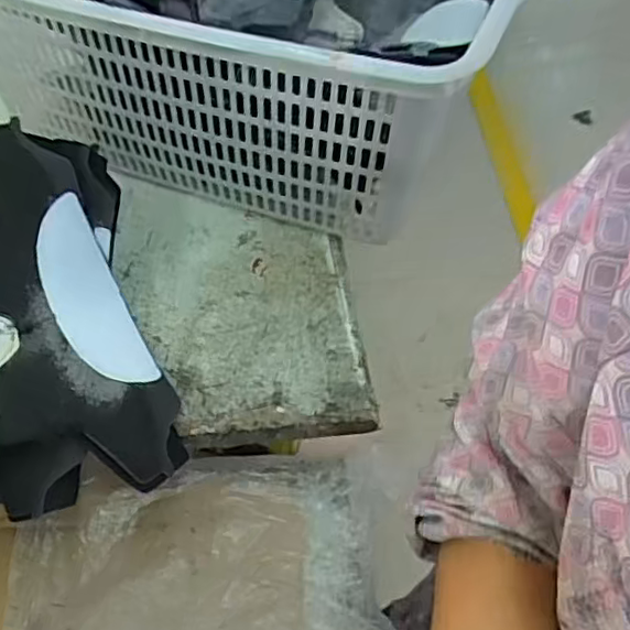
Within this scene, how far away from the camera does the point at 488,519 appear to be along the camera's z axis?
1.243ft

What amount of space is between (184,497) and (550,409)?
0.436 meters

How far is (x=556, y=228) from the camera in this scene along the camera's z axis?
1.018ft

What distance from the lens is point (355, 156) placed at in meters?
0.663

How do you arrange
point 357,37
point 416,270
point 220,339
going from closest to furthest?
1. point 220,339
2. point 357,37
3. point 416,270

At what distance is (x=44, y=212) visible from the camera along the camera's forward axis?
0.660 m

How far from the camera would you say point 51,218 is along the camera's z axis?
65.4 centimetres

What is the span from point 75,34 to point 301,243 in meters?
0.314

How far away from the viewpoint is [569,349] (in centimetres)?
29.7

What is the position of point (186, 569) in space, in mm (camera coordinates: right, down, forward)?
(-126, 250, 621)

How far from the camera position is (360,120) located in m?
0.624

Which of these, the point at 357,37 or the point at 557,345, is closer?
the point at 557,345

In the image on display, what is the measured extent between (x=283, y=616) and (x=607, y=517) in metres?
0.409

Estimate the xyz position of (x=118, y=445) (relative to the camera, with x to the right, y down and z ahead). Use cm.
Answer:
(-18.3, 12.2, 59.0)

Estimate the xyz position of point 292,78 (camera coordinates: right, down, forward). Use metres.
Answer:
(-0.025, -0.195, 0.595)

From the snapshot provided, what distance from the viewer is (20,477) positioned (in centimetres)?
55.4

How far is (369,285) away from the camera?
1.506 m

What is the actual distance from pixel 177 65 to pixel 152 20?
0.048 m

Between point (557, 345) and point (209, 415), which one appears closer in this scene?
point (557, 345)

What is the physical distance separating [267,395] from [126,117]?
333mm

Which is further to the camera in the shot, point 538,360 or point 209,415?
point 209,415

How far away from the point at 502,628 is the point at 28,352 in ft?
1.555

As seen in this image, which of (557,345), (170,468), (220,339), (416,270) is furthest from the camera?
(416,270)
